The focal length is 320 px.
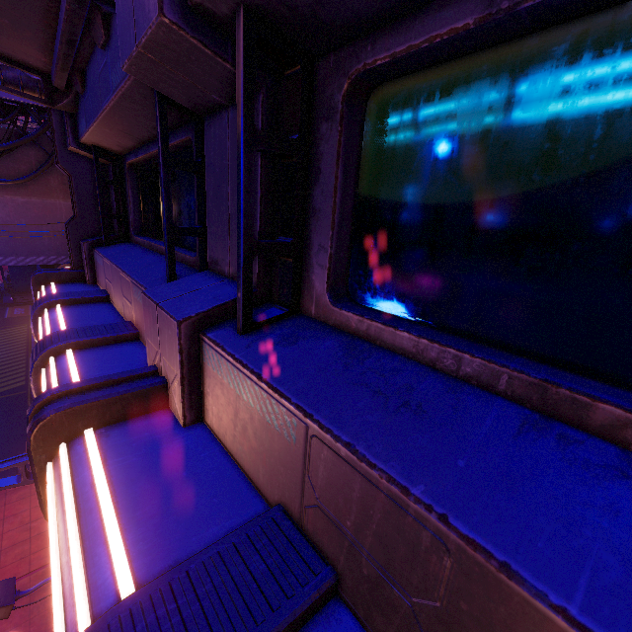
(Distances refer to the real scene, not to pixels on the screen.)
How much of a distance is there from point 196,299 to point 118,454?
1.04 metres

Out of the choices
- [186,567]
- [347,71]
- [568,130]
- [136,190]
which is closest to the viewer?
[568,130]

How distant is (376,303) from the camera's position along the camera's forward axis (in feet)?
5.89

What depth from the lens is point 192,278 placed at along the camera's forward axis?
2.64 metres

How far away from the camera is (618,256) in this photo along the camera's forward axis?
1016 mm

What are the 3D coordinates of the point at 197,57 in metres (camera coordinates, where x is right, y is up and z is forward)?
(-0.64, 1.41, 1.72)

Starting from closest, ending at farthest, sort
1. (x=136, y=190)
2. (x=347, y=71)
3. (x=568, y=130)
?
1. (x=568, y=130)
2. (x=347, y=71)
3. (x=136, y=190)

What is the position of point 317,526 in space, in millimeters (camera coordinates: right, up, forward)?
(6, -851, 1275)

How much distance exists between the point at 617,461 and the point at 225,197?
8.23ft

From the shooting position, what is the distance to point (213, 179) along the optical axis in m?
2.50

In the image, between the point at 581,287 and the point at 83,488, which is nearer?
the point at 581,287

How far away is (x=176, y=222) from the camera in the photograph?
418 cm

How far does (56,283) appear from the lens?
5598 millimetres

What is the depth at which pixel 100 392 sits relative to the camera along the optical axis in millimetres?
2062

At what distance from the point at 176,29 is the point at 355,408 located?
1967 millimetres

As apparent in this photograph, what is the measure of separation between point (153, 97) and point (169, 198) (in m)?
0.86

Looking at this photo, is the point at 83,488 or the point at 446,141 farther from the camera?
the point at 83,488

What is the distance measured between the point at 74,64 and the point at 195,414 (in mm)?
4459

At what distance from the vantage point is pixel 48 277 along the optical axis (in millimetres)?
5559

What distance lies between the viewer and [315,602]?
3.75 ft

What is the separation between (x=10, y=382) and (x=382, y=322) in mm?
26932

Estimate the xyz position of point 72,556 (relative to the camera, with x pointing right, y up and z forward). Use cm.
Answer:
(-102, -101, 133)

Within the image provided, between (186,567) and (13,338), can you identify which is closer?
(186,567)
